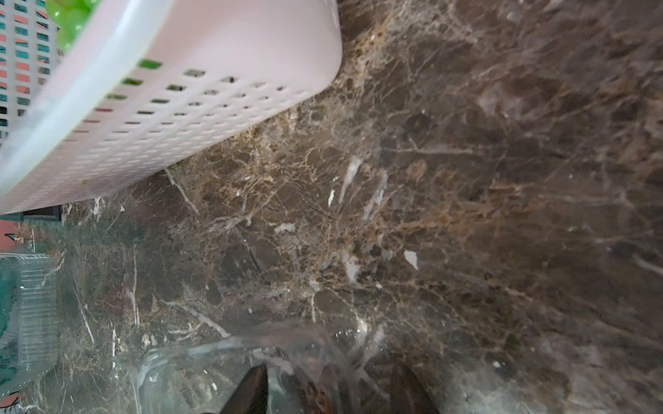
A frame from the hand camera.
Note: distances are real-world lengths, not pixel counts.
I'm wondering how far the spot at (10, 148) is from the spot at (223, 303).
approximately 5.5 in
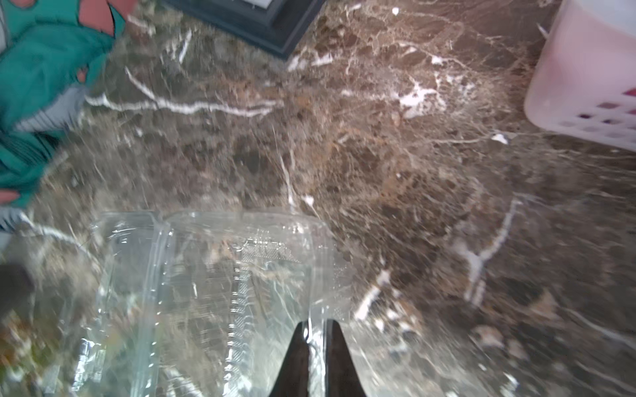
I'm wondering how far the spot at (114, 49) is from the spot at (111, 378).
approximately 14.4 in
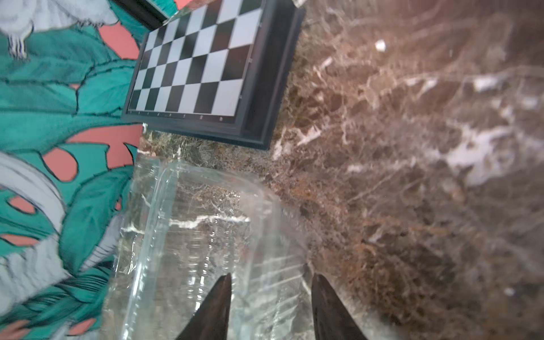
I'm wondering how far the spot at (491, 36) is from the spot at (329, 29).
approximately 3.9 in
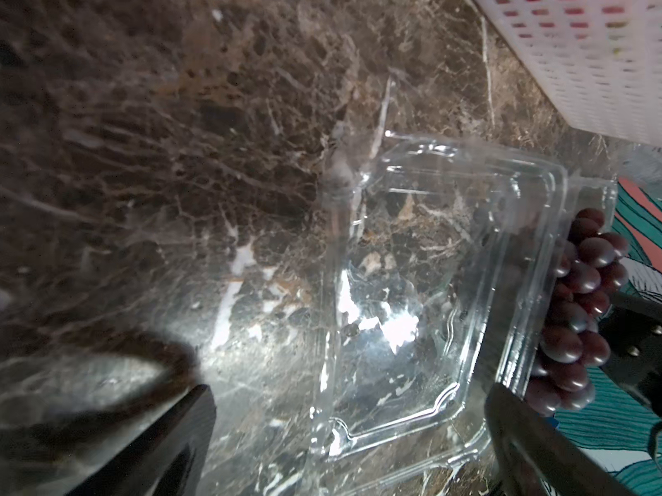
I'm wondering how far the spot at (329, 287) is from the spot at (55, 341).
approximately 3.5 in
